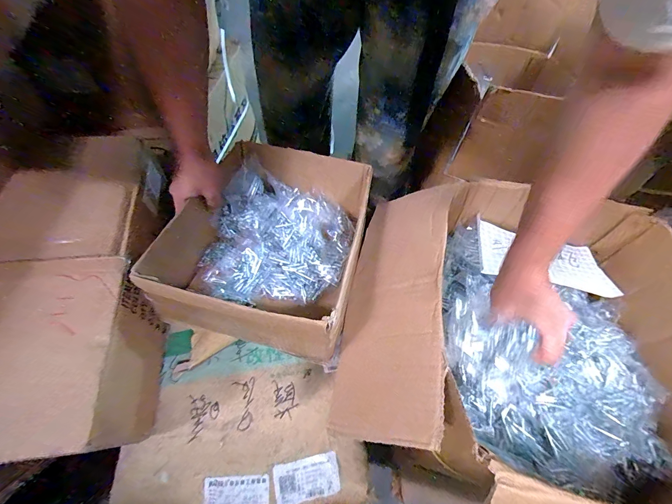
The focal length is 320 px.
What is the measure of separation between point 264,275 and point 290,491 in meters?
0.33

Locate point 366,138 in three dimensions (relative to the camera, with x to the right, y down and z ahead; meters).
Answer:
(0.055, -0.200, 0.565)

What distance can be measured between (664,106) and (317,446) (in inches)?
22.79

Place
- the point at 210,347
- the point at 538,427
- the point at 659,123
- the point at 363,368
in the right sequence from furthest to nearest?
the point at 210,347 > the point at 538,427 > the point at 363,368 > the point at 659,123

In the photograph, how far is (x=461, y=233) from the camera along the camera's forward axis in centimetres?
58.7

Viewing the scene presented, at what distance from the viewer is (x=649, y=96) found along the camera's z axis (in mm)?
283

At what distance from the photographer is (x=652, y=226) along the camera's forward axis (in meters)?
0.51

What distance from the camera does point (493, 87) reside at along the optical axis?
0.48 meters

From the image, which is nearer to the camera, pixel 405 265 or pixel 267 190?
pixel 405 265

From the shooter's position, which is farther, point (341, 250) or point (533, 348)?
point (341, 250)

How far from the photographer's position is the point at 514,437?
17.71 inches

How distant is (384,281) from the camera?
1.486ft

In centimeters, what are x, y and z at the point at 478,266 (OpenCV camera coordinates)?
(24.2, 2.5, 54.6)

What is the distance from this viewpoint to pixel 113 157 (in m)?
0.56

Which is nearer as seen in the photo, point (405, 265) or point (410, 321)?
point (410, 321)

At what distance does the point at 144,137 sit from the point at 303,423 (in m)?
0.60

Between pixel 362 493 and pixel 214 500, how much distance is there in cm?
22.8

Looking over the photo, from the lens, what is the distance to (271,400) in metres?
0.52

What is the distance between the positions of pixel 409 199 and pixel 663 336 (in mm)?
432

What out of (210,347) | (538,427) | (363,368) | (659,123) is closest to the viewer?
(659,123)

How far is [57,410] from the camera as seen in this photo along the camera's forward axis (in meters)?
0.34

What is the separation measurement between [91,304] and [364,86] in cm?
50.0

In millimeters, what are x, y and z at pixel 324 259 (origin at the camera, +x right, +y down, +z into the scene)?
(-18, 11, 514)
